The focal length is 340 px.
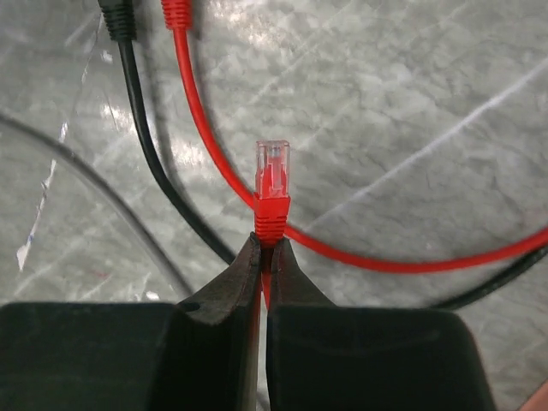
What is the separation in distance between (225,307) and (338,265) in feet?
0.435

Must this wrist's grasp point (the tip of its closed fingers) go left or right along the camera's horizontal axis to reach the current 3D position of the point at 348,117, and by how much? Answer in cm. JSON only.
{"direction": "right", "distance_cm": 4.0}

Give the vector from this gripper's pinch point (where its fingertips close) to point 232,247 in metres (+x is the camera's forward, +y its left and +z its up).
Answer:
(0.051, 0.023, -0.007)

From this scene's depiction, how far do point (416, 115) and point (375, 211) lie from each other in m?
0.054

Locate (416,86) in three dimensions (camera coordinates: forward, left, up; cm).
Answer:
(16.6, -6.7, 5.8)

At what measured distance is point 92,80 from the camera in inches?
7.03

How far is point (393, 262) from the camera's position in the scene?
0.636ft

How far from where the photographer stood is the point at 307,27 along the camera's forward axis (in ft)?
0.533

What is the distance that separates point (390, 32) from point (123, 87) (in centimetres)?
13.9

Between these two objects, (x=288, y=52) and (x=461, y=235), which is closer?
(x=288, y=52)

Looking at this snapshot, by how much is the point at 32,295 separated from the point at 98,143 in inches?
4.74

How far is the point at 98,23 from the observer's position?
0.557 feet

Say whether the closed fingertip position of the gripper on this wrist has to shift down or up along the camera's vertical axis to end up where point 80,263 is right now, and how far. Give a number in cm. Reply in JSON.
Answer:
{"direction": "down", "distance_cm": 2.0}

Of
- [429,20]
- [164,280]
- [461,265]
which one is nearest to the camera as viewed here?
[429,20]

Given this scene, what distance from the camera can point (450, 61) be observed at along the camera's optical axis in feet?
0.529

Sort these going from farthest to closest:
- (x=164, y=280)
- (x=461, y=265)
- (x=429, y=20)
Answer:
(x=164, y=280)
(x=461, y=265)
(x=429, y=20)

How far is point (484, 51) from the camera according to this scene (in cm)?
15.9

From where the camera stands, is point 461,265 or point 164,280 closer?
point 461,265

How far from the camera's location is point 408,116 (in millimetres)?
170

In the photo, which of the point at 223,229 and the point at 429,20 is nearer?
the point at 429,20

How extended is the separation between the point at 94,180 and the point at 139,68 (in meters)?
0.069

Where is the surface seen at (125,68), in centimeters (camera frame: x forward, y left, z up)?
(16.3, 7.6, 6.6)

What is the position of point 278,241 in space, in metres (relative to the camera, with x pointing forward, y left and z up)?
(0.136, 0.001, -0.015)

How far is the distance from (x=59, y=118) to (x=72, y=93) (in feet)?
0.055

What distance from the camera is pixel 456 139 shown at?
0.563 ft

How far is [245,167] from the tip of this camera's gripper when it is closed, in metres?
0.055

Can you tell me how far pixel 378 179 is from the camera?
181 mm
